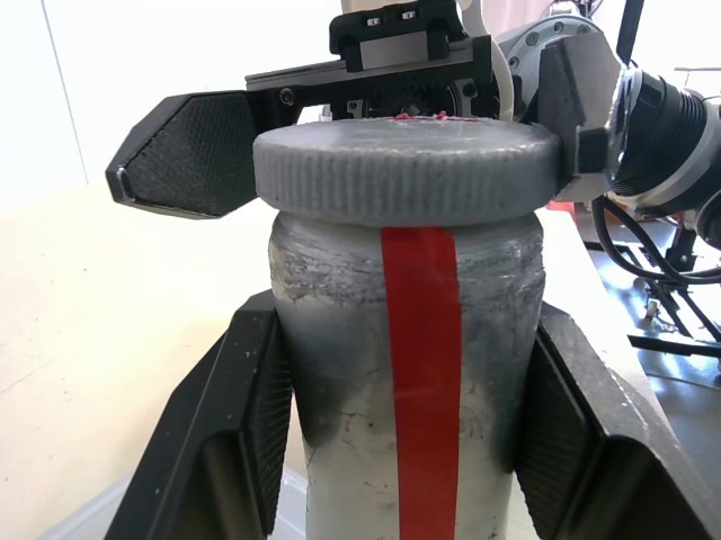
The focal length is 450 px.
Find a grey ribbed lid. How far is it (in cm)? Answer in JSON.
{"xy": [384, 173], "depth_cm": 5.6}
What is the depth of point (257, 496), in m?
0.067
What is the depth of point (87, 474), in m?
0.216
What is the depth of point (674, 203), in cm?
24.1
